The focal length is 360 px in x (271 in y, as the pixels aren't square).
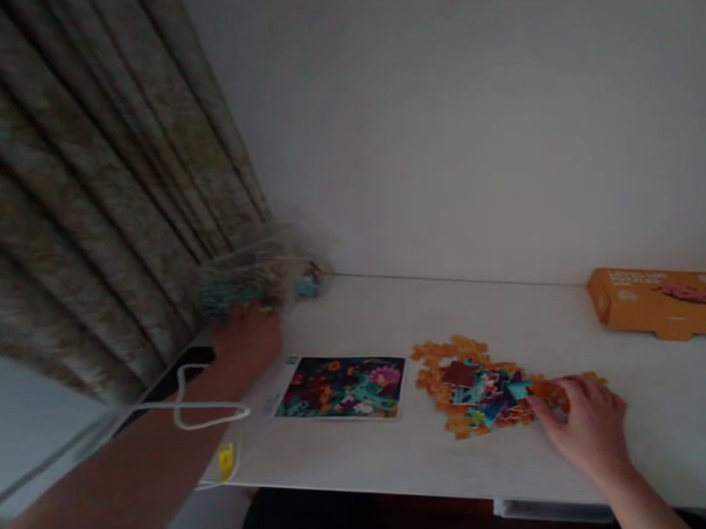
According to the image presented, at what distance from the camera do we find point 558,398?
1.327ft

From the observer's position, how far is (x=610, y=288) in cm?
50.9

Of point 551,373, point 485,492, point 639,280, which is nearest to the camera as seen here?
point 485,492

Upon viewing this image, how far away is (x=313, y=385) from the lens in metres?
0.52

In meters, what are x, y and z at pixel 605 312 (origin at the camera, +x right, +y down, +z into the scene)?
(0.402, 0.100, 0.493)

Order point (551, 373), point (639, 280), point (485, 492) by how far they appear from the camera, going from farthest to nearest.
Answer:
point (639, 280)
point (551, 373)
point (485, 492)

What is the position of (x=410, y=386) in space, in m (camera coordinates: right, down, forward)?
(0.076, 0.223, 0.477)

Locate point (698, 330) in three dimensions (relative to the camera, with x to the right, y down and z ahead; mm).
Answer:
(543, 135, 442)

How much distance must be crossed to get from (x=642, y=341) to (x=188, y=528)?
0.73m

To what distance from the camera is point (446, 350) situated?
525mm

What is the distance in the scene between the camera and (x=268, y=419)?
1.598ft

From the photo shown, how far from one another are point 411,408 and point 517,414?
13.8 cm

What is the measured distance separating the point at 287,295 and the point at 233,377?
9.61 inches

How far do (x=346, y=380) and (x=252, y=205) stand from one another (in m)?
0.39

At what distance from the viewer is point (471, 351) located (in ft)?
1.68

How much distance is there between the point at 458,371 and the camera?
46.5 centimetres

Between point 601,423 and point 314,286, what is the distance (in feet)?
1.74

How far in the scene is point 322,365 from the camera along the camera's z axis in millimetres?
549

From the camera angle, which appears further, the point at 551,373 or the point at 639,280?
the point at 639,280

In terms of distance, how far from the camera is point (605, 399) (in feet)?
1.17

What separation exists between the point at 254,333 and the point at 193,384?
3.88 inches

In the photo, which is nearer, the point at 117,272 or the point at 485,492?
the point at 485,492
